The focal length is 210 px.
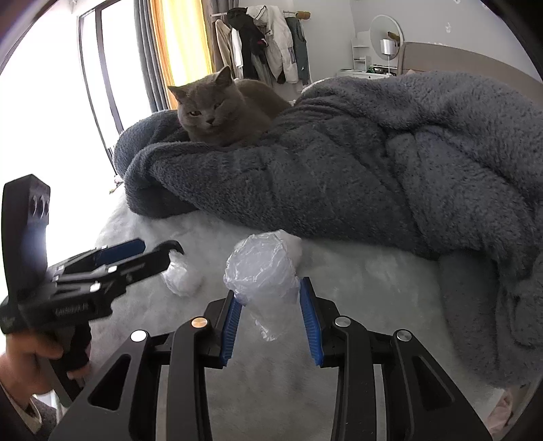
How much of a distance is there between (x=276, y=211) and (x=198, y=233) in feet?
0.42

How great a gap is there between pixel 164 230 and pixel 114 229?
0.14 m

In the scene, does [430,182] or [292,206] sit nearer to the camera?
[430,182]

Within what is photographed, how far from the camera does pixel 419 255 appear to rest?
0.657ft

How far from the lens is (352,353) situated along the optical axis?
0.192 feet

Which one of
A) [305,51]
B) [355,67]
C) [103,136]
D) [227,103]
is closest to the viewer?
[227,103]

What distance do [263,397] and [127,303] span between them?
18.0 centimetres

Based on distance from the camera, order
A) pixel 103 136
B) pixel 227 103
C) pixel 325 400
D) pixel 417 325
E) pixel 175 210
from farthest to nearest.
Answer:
pixel 103 136, pixel 175 210, pixel 227 103, pixel 417 325, pixel 325 400

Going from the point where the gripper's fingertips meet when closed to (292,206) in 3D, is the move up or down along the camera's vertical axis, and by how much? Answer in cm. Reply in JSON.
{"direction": "up", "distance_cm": 6.1}

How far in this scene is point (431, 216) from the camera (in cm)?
15.1

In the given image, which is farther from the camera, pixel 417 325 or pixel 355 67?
pixel 355 67

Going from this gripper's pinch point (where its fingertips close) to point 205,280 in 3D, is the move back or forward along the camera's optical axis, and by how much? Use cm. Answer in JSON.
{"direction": "forward", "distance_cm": 8.8}

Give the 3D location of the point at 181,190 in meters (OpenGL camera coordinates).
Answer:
(-0.121, 0.051, -0.262)

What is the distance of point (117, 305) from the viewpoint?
186mm

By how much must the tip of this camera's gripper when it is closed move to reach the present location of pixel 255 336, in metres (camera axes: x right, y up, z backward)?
(-0.014, -0.054, -0.029)

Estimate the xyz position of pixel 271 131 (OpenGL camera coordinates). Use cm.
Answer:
(0.1, 16.1, -32.0)

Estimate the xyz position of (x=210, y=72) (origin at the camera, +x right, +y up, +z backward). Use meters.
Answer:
(-0.537, 1.391, -1.407)

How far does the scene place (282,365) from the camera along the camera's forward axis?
0.14m

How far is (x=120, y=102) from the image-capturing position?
1.47 metres

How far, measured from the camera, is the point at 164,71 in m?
1.22

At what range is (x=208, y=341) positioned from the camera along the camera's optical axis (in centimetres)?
7.0

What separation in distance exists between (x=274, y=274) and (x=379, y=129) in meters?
0.29

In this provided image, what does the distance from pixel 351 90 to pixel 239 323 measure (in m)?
0.38

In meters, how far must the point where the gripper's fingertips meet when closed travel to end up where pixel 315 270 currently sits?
0.09

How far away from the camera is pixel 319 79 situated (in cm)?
182.0

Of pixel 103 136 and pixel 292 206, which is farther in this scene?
pixel 103 136

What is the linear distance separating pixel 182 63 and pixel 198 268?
6.210 ft
